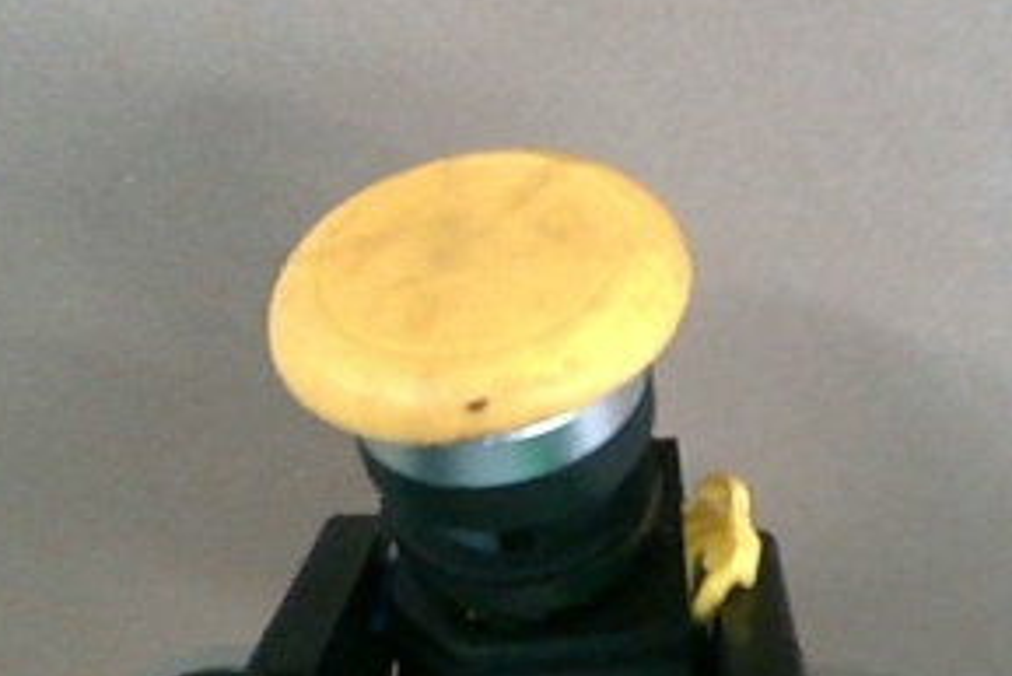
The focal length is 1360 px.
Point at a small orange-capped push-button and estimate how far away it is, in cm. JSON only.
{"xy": [488, 292], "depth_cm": 11.8}
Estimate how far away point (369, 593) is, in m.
0.150
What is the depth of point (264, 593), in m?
0.223
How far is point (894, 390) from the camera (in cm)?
21.9
